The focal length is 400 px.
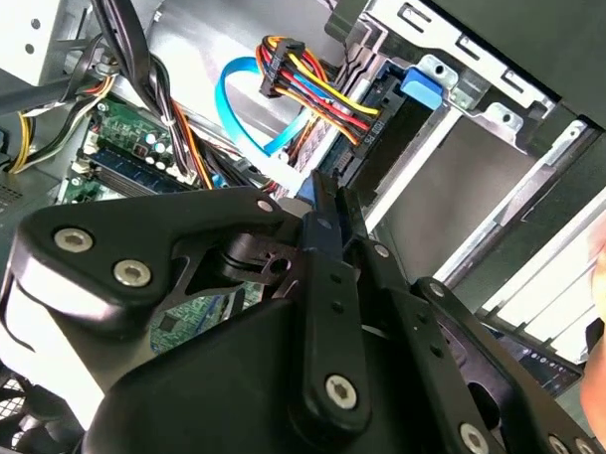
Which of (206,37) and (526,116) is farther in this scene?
(206,37)

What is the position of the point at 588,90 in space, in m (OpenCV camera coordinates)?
(0.105, -0.050, 0.145)

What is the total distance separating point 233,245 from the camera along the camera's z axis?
0.346ft

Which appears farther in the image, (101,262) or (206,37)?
(206,37)

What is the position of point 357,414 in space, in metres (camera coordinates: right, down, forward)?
(0.009, 0.030, 0.062)

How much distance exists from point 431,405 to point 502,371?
35 mm

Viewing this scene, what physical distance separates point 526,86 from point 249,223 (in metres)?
0.120

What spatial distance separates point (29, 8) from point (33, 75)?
24 mm

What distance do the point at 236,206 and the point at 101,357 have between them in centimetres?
5.1

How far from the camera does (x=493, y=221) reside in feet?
0.576

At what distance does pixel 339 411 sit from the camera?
6.0 cm

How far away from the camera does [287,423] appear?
0.206ft

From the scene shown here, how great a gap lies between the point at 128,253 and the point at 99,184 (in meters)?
0.301

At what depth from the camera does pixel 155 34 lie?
296mm

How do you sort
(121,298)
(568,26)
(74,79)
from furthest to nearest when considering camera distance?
(74,79) > (568,26) > (121,298)

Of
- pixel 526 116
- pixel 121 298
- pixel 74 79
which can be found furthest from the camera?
pixel 74 79

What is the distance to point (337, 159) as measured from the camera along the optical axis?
0.604 ft

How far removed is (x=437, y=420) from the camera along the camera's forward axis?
68mm

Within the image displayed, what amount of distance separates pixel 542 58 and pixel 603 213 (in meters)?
0.292

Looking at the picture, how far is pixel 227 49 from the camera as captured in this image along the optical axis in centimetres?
29.9

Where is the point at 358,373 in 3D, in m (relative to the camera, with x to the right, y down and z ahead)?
(0.010, 0.026, 0.069)

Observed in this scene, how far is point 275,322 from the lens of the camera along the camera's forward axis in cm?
8.2

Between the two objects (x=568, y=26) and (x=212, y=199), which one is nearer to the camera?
(x=212, y=199)
